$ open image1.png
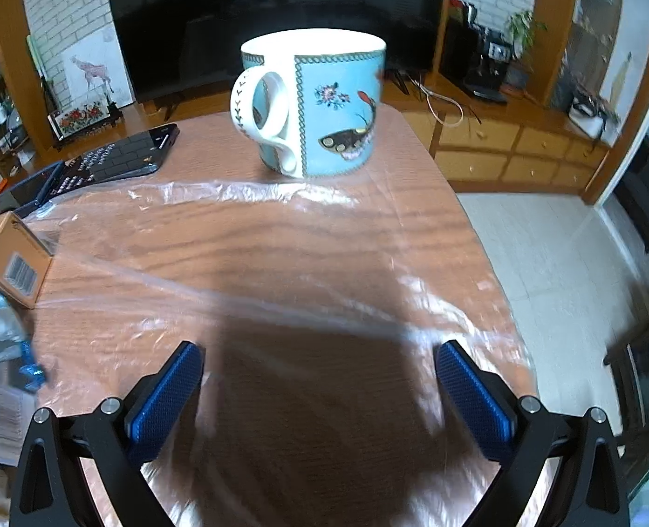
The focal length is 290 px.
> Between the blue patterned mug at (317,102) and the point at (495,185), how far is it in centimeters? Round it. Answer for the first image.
149
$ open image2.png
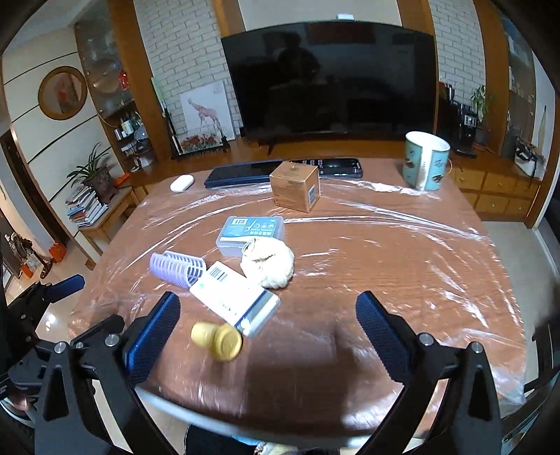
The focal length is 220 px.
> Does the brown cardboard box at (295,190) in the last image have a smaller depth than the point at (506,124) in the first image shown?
yes
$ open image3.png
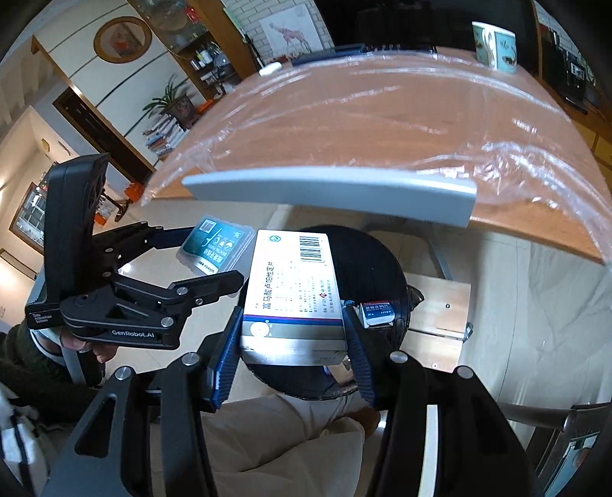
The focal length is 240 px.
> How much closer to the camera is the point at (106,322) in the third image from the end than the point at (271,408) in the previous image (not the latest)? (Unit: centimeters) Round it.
2
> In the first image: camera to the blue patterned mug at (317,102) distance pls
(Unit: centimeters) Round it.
13
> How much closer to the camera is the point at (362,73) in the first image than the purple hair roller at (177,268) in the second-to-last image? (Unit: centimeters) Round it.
11
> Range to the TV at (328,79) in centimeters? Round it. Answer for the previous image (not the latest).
92
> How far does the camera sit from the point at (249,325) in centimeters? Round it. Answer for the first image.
12
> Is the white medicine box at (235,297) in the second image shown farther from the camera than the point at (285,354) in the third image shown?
yes
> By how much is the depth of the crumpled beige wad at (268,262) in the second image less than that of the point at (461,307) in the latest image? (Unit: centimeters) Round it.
18
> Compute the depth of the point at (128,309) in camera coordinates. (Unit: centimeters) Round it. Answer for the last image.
11
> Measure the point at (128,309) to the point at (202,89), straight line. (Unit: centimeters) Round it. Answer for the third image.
225
